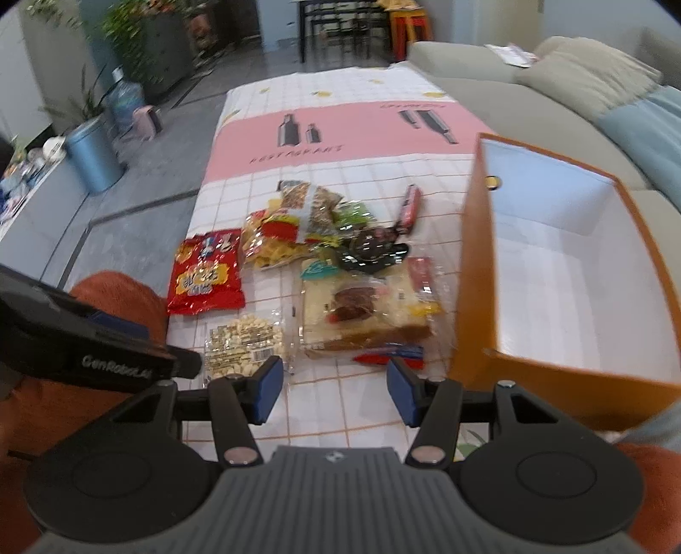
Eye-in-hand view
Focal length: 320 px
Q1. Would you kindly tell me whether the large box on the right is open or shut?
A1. It is open.

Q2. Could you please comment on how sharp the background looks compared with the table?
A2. The background looks somewhat softer than the items on the table, which are reasonably clear.

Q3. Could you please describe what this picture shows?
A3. A robot gripper faces a table with a checked and pink cloth, holding assorted packaged snacks and a large box with a white interior, with a sofa to the right.

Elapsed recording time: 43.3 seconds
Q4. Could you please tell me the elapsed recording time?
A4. The elapsed recording time is 43.3 seconds.

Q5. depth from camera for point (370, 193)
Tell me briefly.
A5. Seen from the camera, point (370, 193) lies at a depth of 438 millimeters.

